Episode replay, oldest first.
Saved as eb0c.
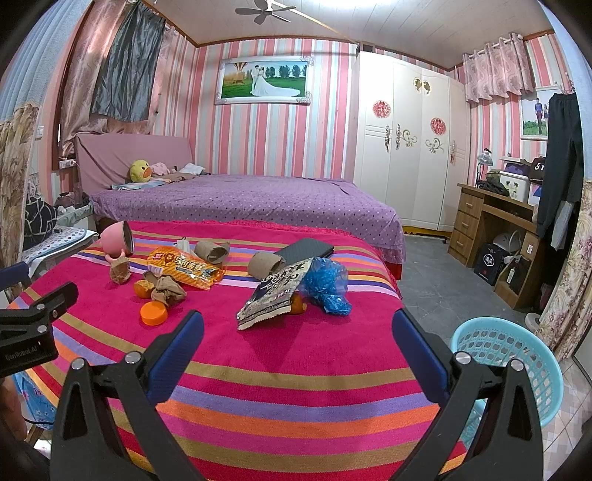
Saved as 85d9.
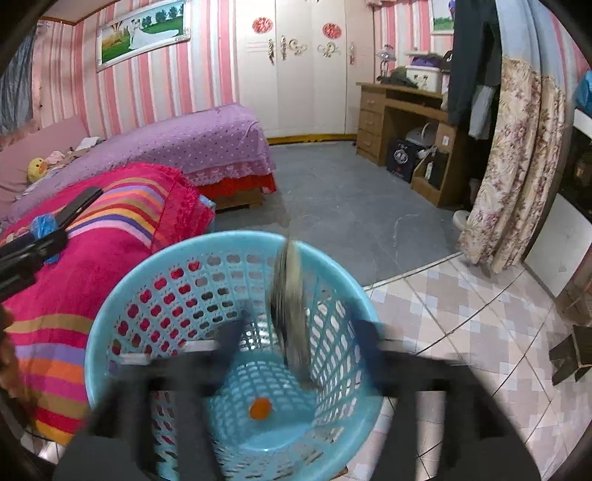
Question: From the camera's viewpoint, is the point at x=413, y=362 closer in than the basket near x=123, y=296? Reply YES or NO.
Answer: YES

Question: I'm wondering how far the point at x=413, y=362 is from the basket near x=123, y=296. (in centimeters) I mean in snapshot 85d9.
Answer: 24 centimetres

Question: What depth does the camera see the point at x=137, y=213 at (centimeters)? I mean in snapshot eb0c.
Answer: 115 centimetres

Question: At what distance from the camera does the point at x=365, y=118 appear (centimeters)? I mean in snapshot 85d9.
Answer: 178 centimetres

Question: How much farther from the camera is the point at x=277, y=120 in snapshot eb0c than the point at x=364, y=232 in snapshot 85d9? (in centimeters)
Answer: 165 centimetres

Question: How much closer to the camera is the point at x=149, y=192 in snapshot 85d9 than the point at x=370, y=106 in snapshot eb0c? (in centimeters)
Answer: 172 centimetres

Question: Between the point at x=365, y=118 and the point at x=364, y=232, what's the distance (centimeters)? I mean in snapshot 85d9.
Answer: 132 centimetres

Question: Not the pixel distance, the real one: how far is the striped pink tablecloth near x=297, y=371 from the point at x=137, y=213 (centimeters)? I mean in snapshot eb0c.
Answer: 140 centimetres

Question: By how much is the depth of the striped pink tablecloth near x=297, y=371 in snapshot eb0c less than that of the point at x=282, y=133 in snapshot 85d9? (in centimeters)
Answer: 207 centimetres

